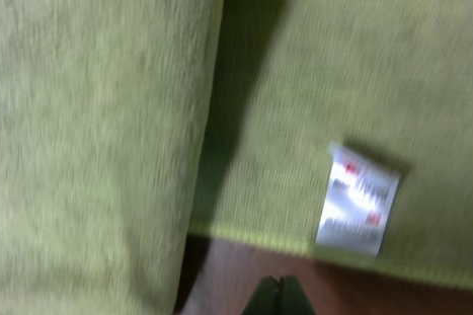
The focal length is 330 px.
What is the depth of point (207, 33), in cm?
8.9
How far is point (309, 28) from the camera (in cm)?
10.4
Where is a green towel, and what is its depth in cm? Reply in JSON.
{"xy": [406, 79], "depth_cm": 10.3}
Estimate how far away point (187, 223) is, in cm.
11.4
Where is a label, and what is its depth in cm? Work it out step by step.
Position in the image: (362, 188)
Endpoints: (348, 248), (365, 159)
Apparent size = sqrt((365 - 348)**2 + (248 - 159)**2) = 91 px
True size ~ 3.1 cm
Distance from the camera = focal length * true size / apparent size = 330 * 3.1 / 91 = 11.2 cm
